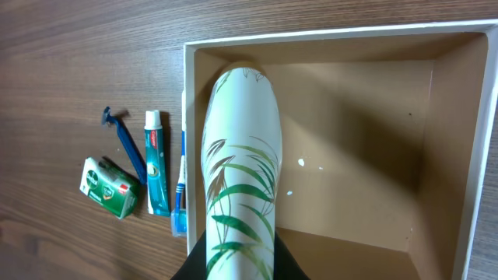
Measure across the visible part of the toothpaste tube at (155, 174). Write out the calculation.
Physical span ≈ 14.3 cm
Endpoints: (150, 111), (159, 214)
Span in pixels = sqrt((159 - 150)^2 + (214 - 111)^2) = 103 px
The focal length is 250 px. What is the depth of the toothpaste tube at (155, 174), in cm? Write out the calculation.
Distance from the camera = focal length * physical span / span in pixels = 250 * 14.3 / 103 = 34.7 cm
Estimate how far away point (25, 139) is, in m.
0.46
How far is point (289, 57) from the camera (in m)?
0.22
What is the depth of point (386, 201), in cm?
24.2
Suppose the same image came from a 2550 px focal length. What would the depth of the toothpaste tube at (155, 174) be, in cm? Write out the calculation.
Distance from the camera = focal length * physical span / span in pixels = 2550 * 14.3 / 103 = 354.0 cm
